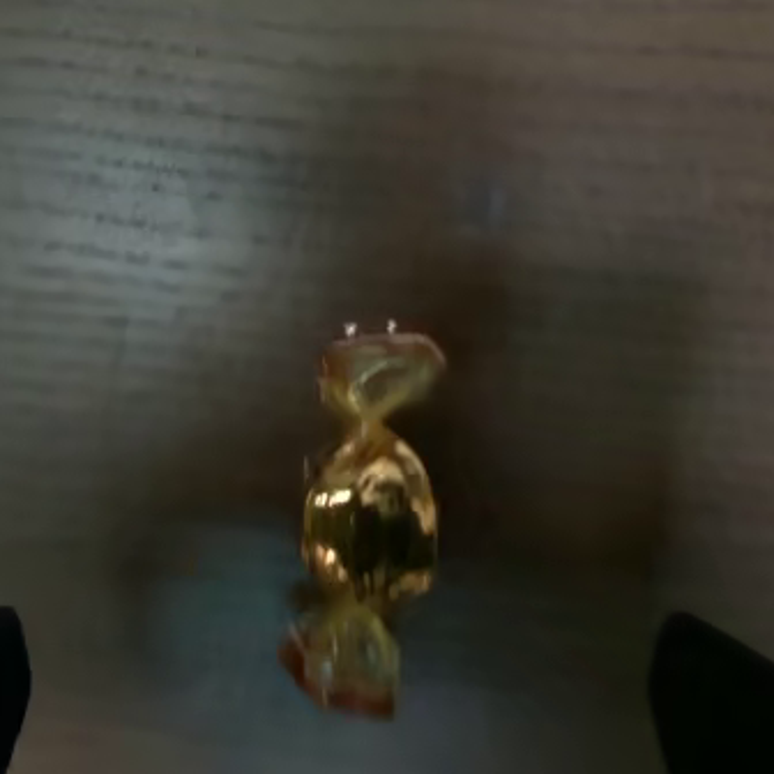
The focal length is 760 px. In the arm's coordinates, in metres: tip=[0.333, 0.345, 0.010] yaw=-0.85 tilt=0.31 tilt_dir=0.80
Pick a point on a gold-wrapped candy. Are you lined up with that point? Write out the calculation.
Gold-wrapped candy: at (372, 507)
Spot straight below the gripper: (350, 584)
Gap right in the picture ≈ 0.002 m
Gap up in the picture ≈ 0.011 m
Picture right, in the arm's axes = (cos(yaw), sin(yaw)) = (cos(-0.85), sin(-0.85)) = (0.660, -0.751)
Picture up, in the arm's axes = (-sin(yaw), cos(yaw)) = (0.751, 0.660)
Move = gap right × picture right + gap up × picture up = 0.002 × (0.660, -0.751) + 0.011 × (0.751, 0.660) = (0.010, 0.006) m
Goal = tip + move = (0.333, 0.345) + (0.010, 0.006) = (0.343, 0.351) m
Length of the move = √(0.010² + 0.006²) = 0.012 m
Lined up (within 0.02 m)? 0.012 < 0.02, so yes
